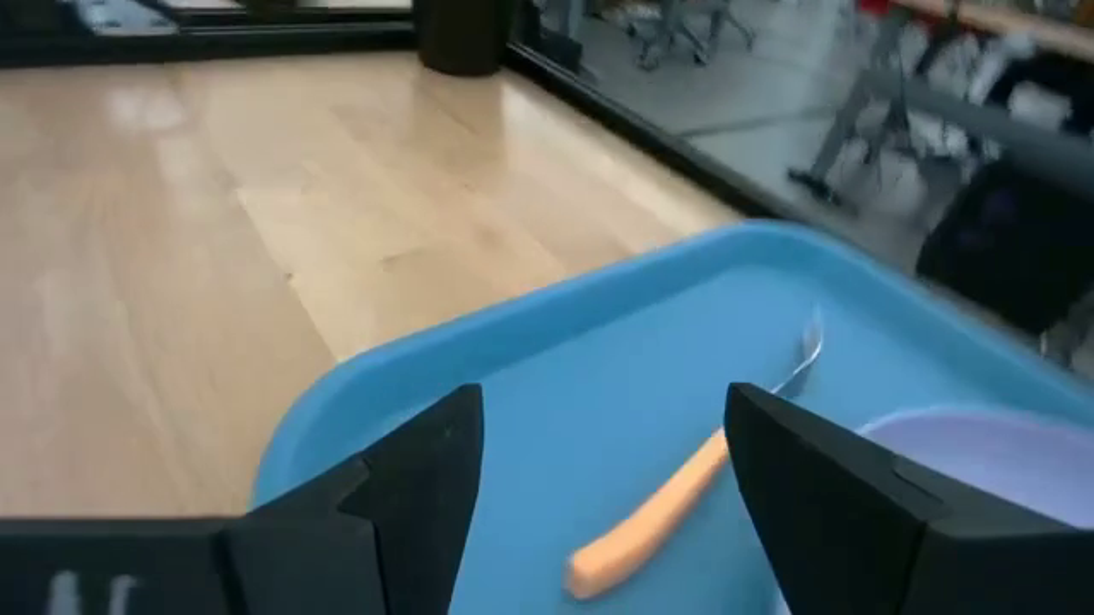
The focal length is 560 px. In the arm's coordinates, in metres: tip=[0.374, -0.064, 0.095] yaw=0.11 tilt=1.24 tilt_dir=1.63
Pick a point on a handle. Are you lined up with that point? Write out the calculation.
Handle: at (612, 556)
Spot straight below the gripper: (536, 611)
Offset right in the picture: about 0.024 m
Offset up in the picture: about 0.014 m
Picture right, in the arm's axes = (cos(yaw), sin(yaw)) = (cos(0.11), sin(0.11)) = (0.994, 0.110)
Picture up, in the arm's axes = (-sin(yaw), cos(yaw)) = (-0.110, 0.994)
Move = offset right * picture right + offset up * picture up = 0.024 * (0.994, 0.110) + 0.014 * (-0.110, 0.994) = (0.022, 0.017) m
Goal = tip + move = (0.374, -0.064) + (0.022, 0.017) = (0.396, -0.047) m
Length of the move = sqrt(0.022^2 + 0.017^2) = 0.028 m
Lined up (within 0.02 m)? 0.028 >= 0.02, so no
